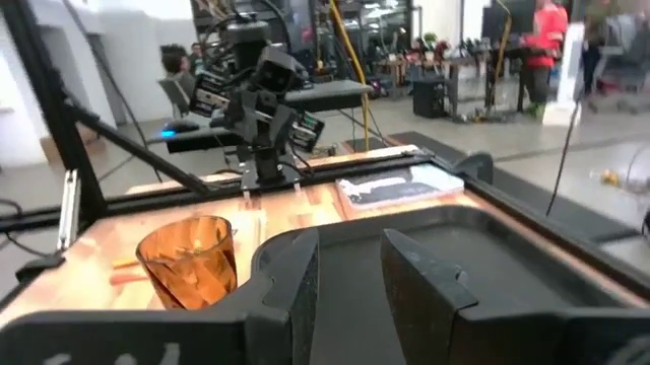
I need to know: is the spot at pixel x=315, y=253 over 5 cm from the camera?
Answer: yep
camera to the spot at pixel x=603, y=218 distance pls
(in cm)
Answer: approx. 213.7 cm
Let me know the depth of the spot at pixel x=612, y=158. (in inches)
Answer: approx. 120.4 in
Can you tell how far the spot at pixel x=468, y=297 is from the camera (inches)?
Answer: approx. 2.4 in
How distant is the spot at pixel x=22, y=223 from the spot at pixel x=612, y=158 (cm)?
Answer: approx. 412.9 cm
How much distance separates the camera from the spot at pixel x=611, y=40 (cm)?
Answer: approx. 423.1 cm
